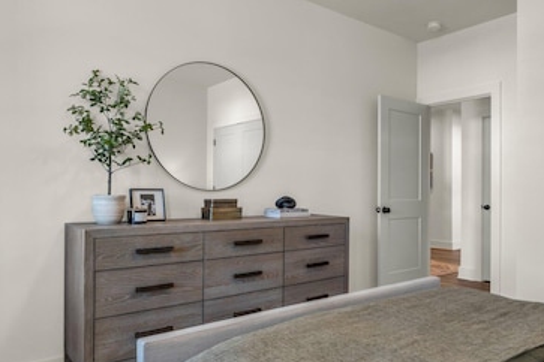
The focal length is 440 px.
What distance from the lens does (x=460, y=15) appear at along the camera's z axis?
387 centimetres

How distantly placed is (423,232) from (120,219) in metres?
3.01

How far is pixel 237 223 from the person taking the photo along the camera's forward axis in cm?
276

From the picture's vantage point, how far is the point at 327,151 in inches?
155

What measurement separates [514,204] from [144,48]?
2.79 metres

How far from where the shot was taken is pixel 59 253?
267 cm

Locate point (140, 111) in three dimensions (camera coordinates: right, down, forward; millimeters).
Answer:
(-834, -449, 2972)

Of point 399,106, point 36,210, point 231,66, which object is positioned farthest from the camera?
point 399,106

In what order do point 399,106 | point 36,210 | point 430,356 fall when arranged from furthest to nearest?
point 399,106 → point 36,210 → point 430,356

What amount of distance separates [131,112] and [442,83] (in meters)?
3.07

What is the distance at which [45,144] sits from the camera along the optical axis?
8.70ft

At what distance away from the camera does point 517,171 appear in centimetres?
303

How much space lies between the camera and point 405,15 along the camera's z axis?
13.0ft

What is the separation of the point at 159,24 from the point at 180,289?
1747 mm

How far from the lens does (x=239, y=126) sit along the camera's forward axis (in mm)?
3382

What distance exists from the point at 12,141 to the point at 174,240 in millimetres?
1017

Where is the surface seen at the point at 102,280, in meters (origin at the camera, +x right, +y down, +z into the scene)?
(-0.83, 0.50, 2.29)

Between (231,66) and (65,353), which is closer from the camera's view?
(65,353)

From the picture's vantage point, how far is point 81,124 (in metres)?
2.67

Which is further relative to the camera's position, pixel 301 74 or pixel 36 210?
pixel 301 74

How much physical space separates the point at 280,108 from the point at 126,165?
134 centimetres

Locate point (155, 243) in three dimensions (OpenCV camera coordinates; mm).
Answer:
(-614, 335, 2450)
